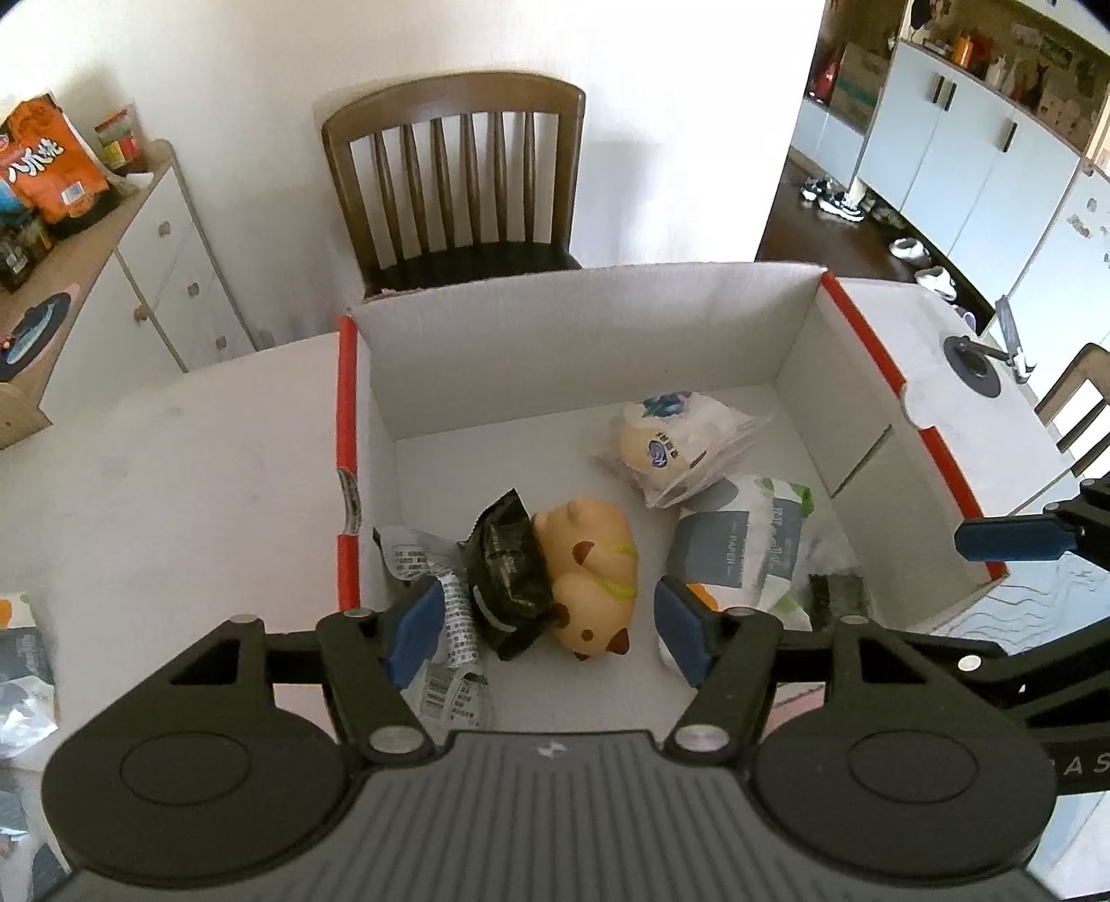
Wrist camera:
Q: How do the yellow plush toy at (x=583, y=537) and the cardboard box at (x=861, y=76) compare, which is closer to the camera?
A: yellow plush toy
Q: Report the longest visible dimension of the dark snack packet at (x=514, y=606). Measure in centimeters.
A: 7.1
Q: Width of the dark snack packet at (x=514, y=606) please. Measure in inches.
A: 1.4
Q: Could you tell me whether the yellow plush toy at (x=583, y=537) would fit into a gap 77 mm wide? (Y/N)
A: Y
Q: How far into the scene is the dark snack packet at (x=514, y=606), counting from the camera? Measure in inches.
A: 8.6
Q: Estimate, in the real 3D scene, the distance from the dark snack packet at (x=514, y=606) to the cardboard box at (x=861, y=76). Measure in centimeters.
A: 268.3
